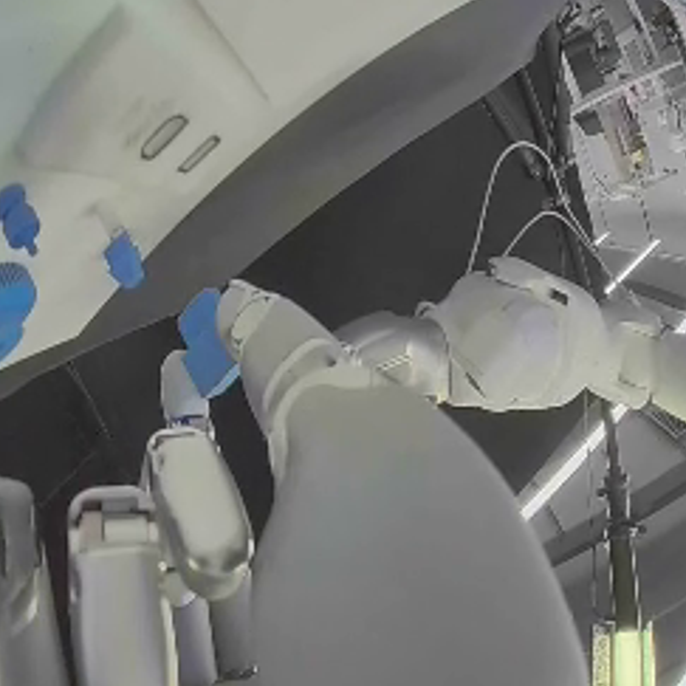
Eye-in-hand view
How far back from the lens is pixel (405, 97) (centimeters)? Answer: Roughly 36.4 cm.
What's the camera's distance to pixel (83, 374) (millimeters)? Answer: Close to 760 mm.
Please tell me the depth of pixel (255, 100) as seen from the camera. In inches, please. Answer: 7.3 in or so.
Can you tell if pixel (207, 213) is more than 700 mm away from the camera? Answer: Nope.
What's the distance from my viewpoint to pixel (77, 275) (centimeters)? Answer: Its depth is about 20.2 cm.
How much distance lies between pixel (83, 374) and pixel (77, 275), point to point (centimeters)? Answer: About 71.7 cm.
